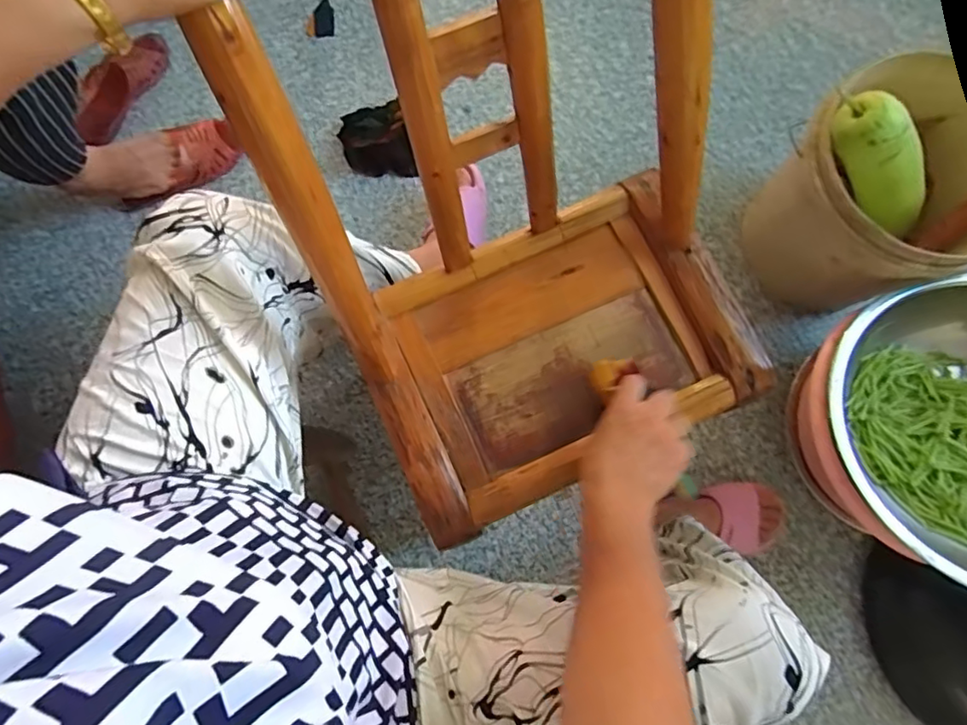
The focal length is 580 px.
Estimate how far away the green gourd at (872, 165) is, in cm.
68.3
